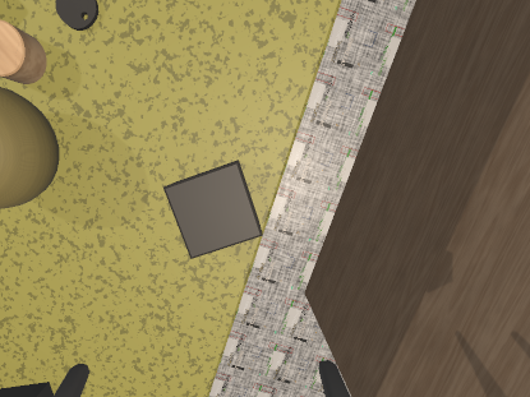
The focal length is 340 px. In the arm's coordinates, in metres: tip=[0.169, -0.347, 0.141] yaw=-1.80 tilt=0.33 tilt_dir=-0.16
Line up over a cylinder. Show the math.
Cylinder: pixel (9, 51)
Going straight down, the gripper lands at: (224, 251)
Error right in the picture ≈ -0.113 m
Error up in the picture ≈ 0.120 m
Picture right, in the arm's axes = (cos(yaw), sin(yaw)) = (cos(-1.80), sin(-1.80)) = (-0.227, -0.974)
Picture up, in the arm's axes = (-sin(yaw), cos(yaw)) = (0.974, -0.227)
Move = error right · picture right + error up · picture up = -0.113 · (-0.227, -0.974) + 0.120 · (0.974, -0.227) = (0.143, 0.083) m
Target = tip + move = (0.169, -0.347) + (0.143, 0.083) = (0.312, -0.264) m
Distance to move = √(0.143² + 0.083²) = 0.165 m
Lined up before moving (within 0.02 m)? 0.165 ≥ 0.02, so no
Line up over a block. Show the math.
Block: pixel (213, 209)
Going straight down, the gripper lands at: (224, 251)
Error right in the picture ≈ -0.003 m
Error up in the picture ≈ 0.035 m
Picture right, in the arm's axes = (cos(yaw), sin(yaw)) = (cos(-1.80), sin(-1.80)) = (-0.227, -0.974)
Picture up, in the arm's axes = (-sin(yaw), cos(yaw)) = (0.974, -0.227)
Move = error right · picture right + error up · picture up = -0.003 · (-0.227, -0.974) + 0.035 · (0.974, -0.227) = (0.035, -0.005) m
Target = tip + move = (0.169, -0.347) + (0.035, -0.005) = (0.204, -0.352) m
Distance to move = √(0.035² + (-0.005)²) = 0.035 m
Lined up before moving (within 0.02 m)? 0.035 ≥ 0.02, so no
